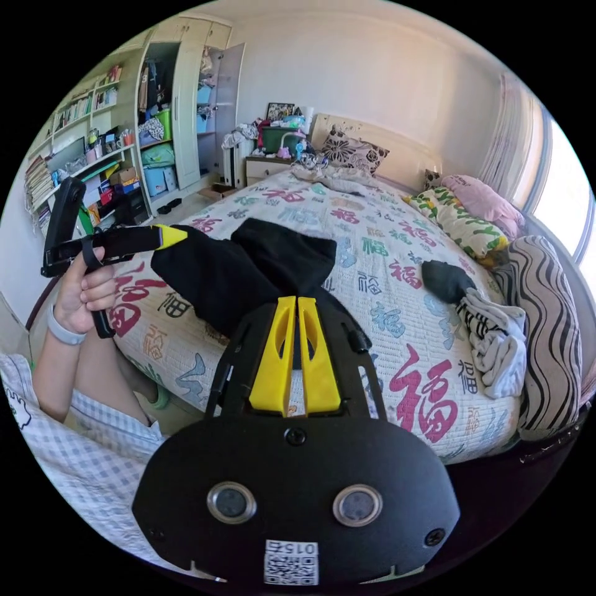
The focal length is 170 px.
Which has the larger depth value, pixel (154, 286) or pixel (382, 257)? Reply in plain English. Farther: pixel (382, 257)
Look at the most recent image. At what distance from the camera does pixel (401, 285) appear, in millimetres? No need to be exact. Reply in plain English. 471 millimeters.
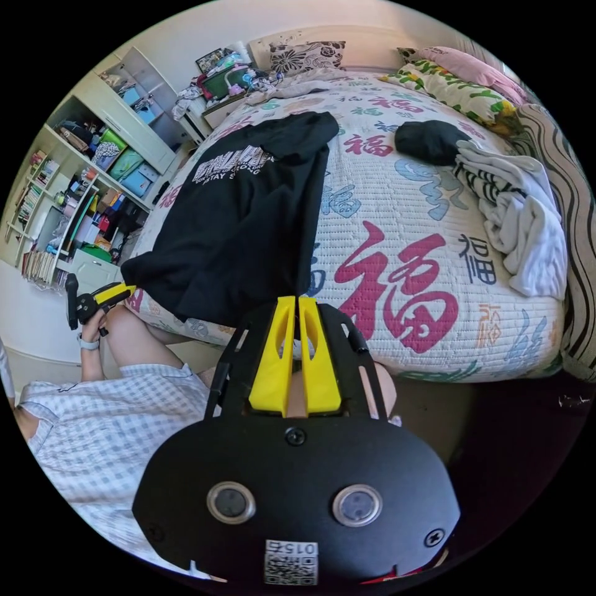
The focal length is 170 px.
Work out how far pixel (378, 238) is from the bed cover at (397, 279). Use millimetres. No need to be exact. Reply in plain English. approx 75 millimeters
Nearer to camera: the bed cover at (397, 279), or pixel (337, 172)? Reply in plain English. Closer: the bed cover at (397, 279)
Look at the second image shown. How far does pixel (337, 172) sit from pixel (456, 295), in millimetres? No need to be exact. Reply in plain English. Estimated: 334 millimeters.
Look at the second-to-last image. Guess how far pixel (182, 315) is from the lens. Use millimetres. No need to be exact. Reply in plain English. It's roughly 323 millimeters from the lens.
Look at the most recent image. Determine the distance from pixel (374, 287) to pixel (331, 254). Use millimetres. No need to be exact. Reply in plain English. Roughly 88 millimeters in a straight line.
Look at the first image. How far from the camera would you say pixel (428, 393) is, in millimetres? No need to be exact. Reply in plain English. About 280 millimeters from the camera.
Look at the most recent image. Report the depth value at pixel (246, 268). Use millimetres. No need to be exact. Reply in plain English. Pixel (246, 268) sits about 292 millimeters away.
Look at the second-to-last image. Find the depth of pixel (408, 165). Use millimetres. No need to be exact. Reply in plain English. Looks like 1421 millimeters.
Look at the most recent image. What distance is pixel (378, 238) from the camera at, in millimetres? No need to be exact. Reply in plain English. 262 millimeters.
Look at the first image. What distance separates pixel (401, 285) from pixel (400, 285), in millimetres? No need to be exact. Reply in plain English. That's roughly 7 millimeters.
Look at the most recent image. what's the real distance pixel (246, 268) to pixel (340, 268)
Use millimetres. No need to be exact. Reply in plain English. Roughly 158 millimeters.
